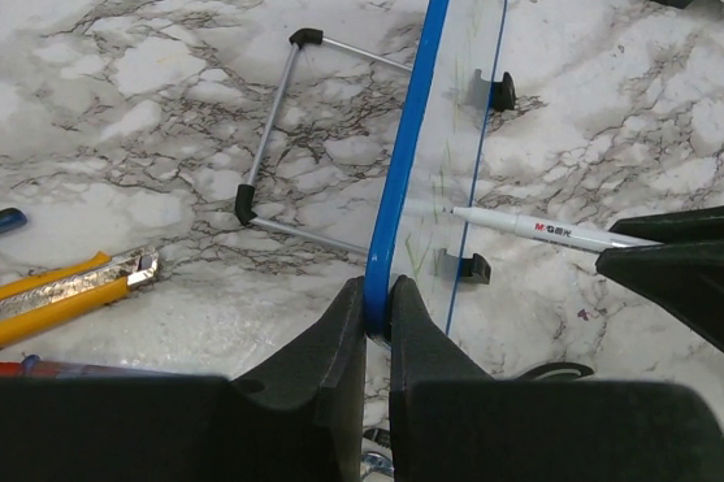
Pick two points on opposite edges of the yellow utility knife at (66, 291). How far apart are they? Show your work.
True size ≈ 2.8 cm
Endpoints: (58, 270), (76, 315)
Apparent size = sqrt((76 - 58)^2 + (315 - 270)^2) = 48 px
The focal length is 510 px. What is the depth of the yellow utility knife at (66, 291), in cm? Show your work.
Depth = focal length * true size / apparent size = 510 * 2.8 / 48 = 29.8 cm
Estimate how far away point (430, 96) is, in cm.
14.6
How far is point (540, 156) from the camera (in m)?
0.398
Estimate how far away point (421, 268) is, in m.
0.181
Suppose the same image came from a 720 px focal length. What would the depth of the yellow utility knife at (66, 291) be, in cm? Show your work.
Depth = focal length * true size / apparent size = 720 * 2.8 / 48 = 42.0 cm
